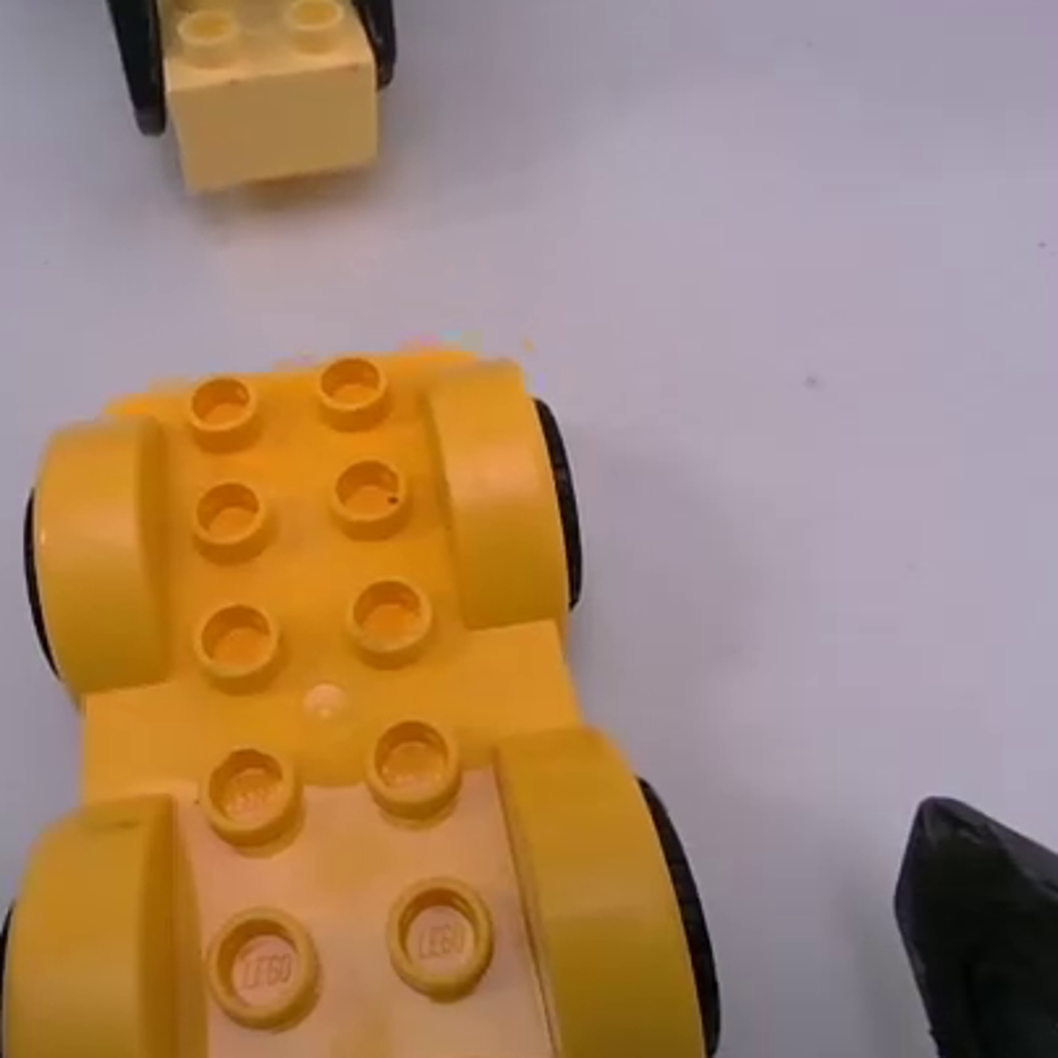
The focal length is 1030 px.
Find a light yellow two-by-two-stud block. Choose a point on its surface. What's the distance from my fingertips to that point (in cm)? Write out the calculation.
Where the fingertips would meet: at (408, 865), depth ≈ 9.5 cm
Light yellow two-by-two-stud block: at (268, 45), depth ≈ 16.1 cm
Forward = object depth − fingertip depth = 16.1 − 9.5 = 6.6 cm
Right of the fingertips ≈ -2.2 cm
Down from the fingertips ≈ -10.4 cm
Straight-line distance = √(forward² + right² + down²) = √(6.6² + (-2.2)² + (-10.4)²) = 12.5 cm
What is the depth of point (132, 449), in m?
0.116
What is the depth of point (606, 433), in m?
0.150
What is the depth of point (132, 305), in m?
0.172
